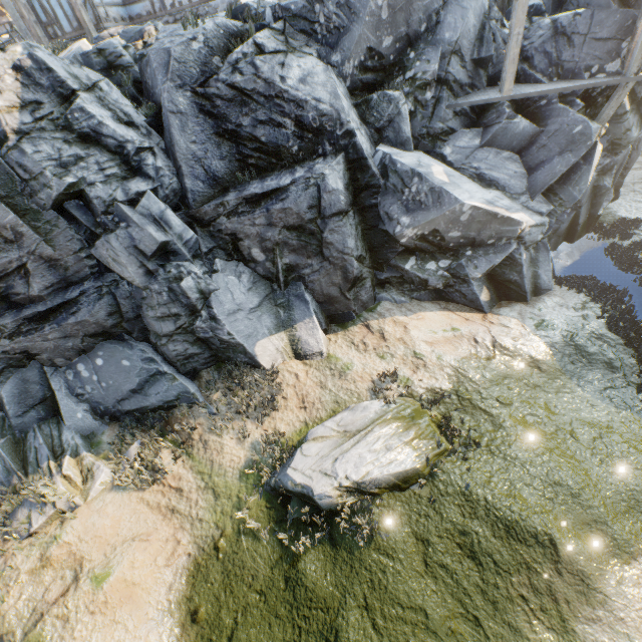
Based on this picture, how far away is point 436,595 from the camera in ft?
19.1

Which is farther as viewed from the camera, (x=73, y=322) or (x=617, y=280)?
(x=617, y=280)

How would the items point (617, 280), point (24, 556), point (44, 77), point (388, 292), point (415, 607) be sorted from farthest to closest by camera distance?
1. point (617, 280)
2. point (388, 292)
3. point (44, 77)
4. point (24, 556)
5. point (415, 607)

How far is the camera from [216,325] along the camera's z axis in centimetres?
873

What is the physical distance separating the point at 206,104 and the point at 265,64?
70.6 inches

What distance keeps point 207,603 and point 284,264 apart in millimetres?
7791

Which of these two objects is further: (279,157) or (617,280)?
(617,280)

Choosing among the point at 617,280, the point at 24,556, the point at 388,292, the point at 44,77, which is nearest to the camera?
the point at 24,556

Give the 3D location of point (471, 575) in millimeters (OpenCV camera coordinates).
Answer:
(2809, 4731, 5973)

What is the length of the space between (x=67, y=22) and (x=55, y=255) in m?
11.7

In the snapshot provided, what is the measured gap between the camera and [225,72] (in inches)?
318

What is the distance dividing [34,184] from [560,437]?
13142 millimetres

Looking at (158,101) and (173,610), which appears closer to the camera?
(173,610)

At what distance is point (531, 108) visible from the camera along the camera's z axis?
10.8 m

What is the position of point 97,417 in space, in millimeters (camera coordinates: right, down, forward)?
(-6057, 2627, 8711)

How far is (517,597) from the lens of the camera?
577cm

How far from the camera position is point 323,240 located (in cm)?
897

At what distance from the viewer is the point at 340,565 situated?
621 centimetres

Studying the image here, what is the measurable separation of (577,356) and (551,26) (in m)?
10.8

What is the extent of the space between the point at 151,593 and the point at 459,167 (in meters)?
14.2

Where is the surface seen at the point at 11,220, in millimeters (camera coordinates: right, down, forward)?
(-6602, -2151, 6848)

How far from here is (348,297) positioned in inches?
397

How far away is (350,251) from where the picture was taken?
920 centimetres
